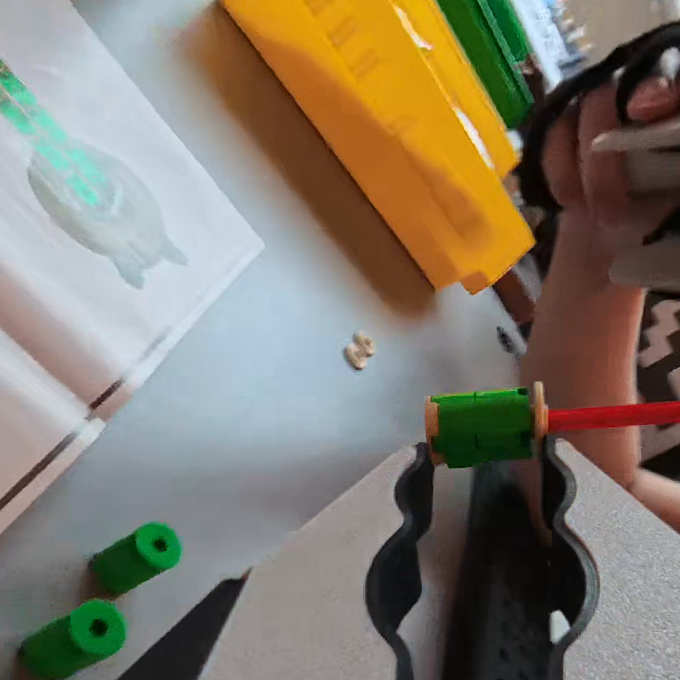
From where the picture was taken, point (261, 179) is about 466 mm away.
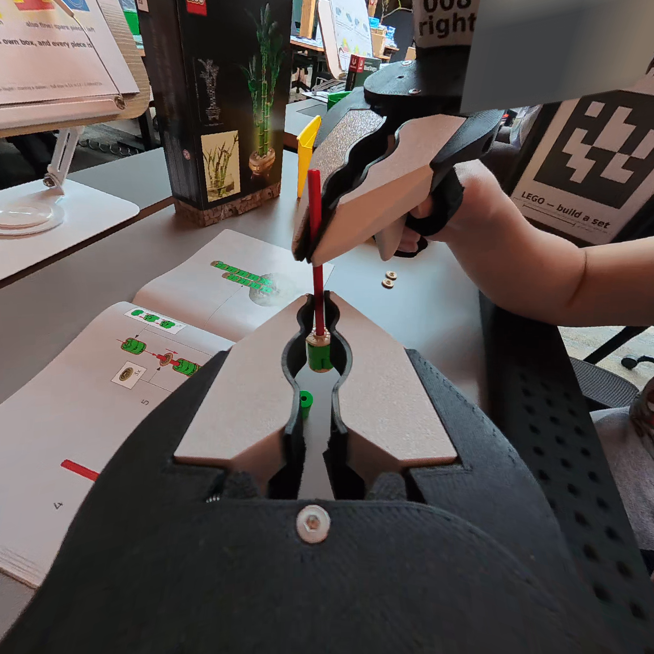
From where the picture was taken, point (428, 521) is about 51 mm away.
